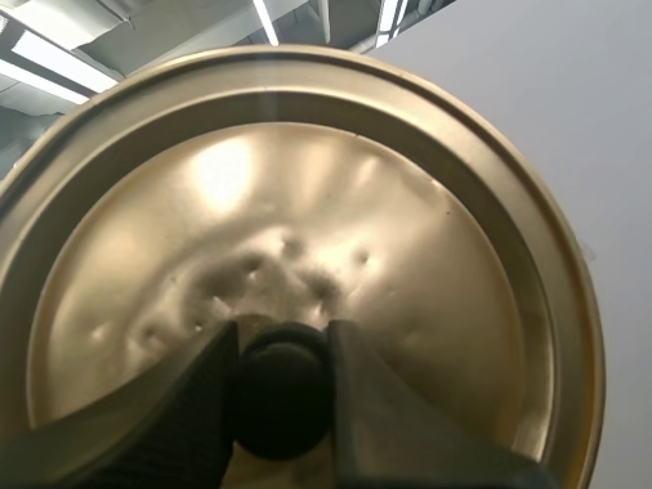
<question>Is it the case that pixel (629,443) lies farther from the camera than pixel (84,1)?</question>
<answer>No.</answer>
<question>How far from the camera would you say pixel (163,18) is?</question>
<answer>270.7 centimeters.</answer>
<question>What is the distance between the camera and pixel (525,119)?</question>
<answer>39.7 centimeters.</answer>
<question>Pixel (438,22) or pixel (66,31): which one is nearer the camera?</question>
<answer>Pixel (438,22).</answer>
